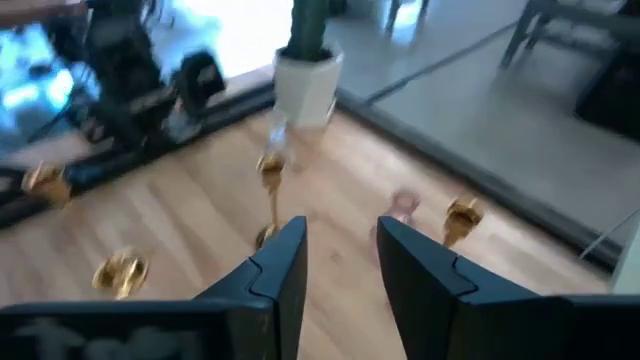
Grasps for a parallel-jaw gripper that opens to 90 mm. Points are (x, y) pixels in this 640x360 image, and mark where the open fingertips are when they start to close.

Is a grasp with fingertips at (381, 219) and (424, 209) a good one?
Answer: Yes

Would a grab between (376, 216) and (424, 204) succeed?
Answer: Yes

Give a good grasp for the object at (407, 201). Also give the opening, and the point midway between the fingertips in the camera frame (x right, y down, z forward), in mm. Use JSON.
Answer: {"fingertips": [[374, 213], [430, 214]], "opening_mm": 80, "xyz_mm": [118, 50, 458]}

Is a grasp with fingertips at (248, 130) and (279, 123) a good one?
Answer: No

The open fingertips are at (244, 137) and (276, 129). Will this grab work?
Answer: No

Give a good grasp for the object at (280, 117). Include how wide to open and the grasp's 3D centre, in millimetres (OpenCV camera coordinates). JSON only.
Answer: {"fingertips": [[266, 125], [290, 142]], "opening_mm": 66, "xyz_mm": [-71, -78, 579]}

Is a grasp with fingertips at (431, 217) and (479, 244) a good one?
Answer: Yes

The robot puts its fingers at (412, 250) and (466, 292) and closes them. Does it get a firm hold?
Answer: No

